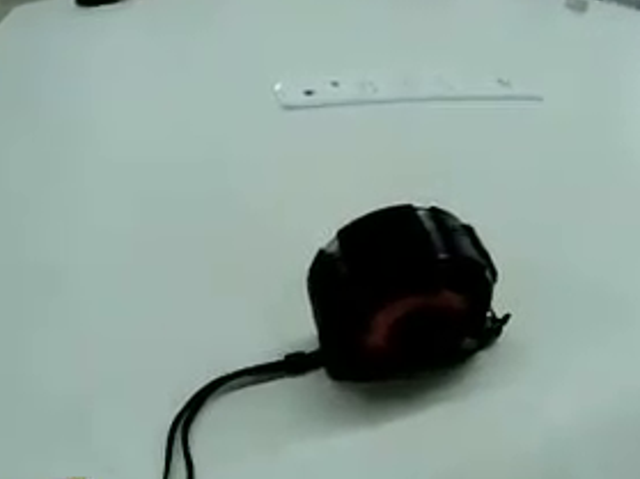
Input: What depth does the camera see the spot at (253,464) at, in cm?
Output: Maybe 21.0 cm.
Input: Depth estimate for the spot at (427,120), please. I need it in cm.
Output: The spot at (427,120) sits about 44.0 cm away.
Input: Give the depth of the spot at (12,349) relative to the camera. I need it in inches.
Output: Approximately 9.6 in.
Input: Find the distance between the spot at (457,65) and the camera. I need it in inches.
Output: It's 21.6 in away.
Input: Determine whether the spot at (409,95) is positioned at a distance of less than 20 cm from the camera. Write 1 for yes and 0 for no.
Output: 0
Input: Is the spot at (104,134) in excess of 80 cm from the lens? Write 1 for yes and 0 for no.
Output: 0
